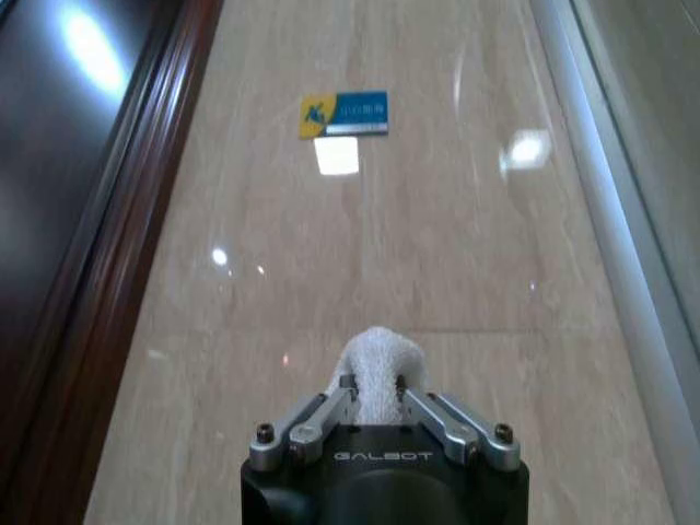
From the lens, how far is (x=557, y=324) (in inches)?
12.30

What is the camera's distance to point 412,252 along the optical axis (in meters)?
0.356

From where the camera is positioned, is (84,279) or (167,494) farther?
(84,279)

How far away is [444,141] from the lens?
1.341 ft

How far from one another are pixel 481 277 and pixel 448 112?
17.4 cm

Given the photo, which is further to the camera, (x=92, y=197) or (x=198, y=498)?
(x=92, y=197)

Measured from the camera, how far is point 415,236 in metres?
0.362

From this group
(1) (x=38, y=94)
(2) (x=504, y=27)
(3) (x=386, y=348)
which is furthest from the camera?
(1) (x=38, y=94)

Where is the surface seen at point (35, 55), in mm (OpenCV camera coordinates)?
(-643, -325, 701)

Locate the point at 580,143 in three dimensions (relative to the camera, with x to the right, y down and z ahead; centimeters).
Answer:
(25.1, -10.5, 38.4)

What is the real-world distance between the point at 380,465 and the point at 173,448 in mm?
258

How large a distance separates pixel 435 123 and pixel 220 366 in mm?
315

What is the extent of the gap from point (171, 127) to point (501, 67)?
423mm

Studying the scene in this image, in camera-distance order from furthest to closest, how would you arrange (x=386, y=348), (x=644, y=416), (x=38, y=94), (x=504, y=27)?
(x=38, y=94)
(x=504, y=27)
(x=644, y=416)
(x=386, y=348)

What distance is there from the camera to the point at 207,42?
0.510 m

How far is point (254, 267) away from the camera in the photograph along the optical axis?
367mm

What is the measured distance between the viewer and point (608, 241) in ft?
1.102

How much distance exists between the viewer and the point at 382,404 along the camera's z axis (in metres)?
0.176

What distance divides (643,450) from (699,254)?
12.4 cm

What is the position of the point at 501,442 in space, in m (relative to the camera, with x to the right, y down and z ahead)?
(0.053, 0.046, 0.125)

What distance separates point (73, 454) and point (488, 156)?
1.488 ft

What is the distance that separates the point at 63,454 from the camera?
292 millimetres

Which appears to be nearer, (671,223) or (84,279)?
(671,223)
